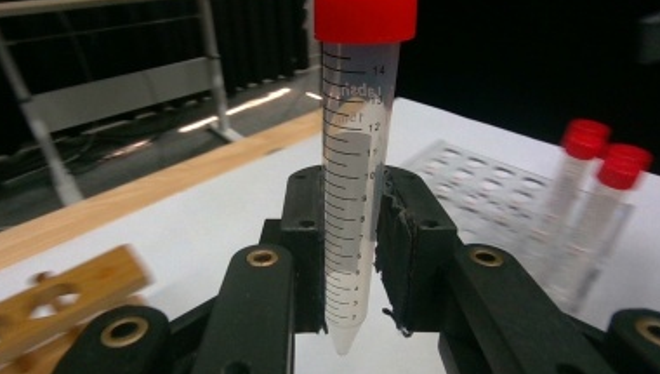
closest to cam between pixel 424,84 and the red-capped tube at 360,143?
red-capped tube at 360,143

distance camera the wooden rack at 30,313
Give it in cm. Round it. Number only.
18

What depth does the camera see pixel 334,28 at, in cm? Round it. Number only.
7

What's the as-the-crow-flies distance from pixel 334,28 to the wooden rack at 30,313, in cm? Round it. Number only.
21

Quick one: depth of pixel 183,13, in cm? Round it. Number only.
192

farther from camera: pixel 553,270 or pixel 238,178?
pixel 238,178

